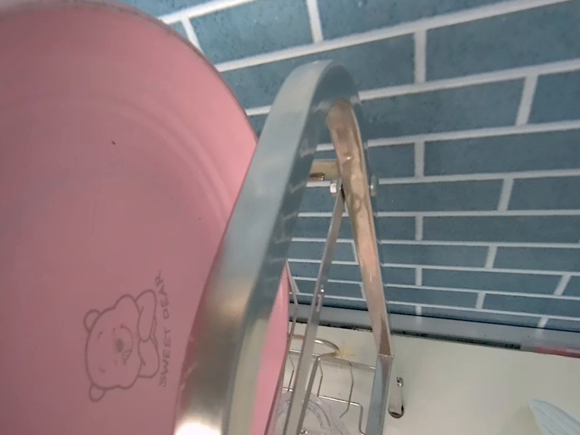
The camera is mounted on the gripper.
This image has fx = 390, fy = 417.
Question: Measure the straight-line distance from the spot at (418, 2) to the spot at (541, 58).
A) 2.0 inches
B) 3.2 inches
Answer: B) 3.2 inches

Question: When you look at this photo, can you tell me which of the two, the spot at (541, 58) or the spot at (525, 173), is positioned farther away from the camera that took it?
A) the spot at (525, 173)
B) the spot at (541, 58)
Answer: A) the spot at (525, 173)

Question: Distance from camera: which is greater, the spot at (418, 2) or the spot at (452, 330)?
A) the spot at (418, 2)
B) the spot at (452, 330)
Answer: B) the spot at (452, 330)

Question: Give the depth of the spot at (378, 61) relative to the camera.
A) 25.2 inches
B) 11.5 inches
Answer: B) 11.5 inches

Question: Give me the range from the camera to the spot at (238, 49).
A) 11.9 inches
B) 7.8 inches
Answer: A) 11.9 inches

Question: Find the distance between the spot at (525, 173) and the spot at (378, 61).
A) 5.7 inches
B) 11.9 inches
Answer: A) 5.7 inches

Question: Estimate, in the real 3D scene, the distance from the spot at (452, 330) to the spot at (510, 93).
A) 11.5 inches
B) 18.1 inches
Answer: A) 11.5 inches

